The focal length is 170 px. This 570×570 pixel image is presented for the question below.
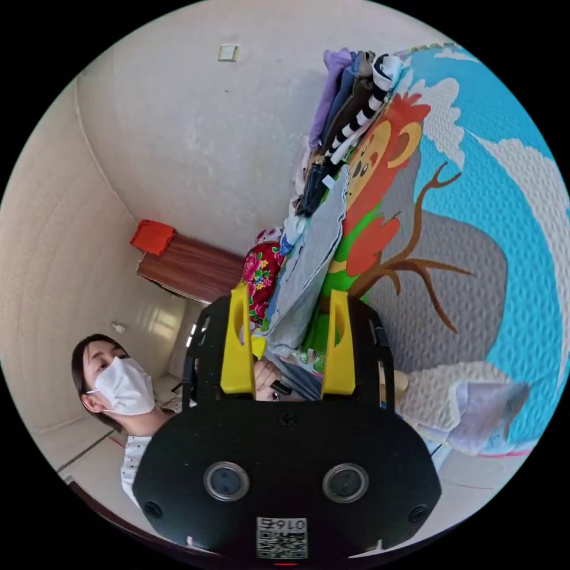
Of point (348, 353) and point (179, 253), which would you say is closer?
point (348, 353)

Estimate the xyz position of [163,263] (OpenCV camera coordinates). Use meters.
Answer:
(-2.038, -0.446, 2.305)

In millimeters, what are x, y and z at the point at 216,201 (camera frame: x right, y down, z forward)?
(-778, -977, 1602)

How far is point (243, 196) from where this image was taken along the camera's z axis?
1.472 m

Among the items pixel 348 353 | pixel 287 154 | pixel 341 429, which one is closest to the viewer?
pixel 341 429

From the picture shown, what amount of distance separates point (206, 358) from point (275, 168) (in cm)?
144.6

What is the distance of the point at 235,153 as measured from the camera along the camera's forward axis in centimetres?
103.8

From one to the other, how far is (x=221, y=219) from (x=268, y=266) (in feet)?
3.151

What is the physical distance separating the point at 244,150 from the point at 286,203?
609mm

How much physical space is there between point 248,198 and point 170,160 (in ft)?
3.011

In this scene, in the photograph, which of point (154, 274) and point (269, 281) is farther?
point (154, 274)

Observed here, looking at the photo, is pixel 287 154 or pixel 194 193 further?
pixel 194 193

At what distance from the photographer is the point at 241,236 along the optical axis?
2.132m

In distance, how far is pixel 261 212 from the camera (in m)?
1.652

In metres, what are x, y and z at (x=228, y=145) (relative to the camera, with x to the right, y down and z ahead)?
(-0.459, -1.129, 0.972)

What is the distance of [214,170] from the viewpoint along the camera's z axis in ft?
3.996

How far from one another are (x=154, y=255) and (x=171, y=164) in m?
1.712

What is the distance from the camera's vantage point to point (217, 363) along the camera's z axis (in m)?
0.067

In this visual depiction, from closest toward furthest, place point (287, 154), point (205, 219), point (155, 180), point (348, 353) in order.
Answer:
1. point (348, 353)
2. point (287, 154)
3. point (155, 180)
4. point (205, 219)

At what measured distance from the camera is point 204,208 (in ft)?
5.689

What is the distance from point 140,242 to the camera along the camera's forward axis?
6.922 ft

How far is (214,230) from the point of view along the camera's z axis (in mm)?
2150

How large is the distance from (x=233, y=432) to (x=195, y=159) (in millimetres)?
1810
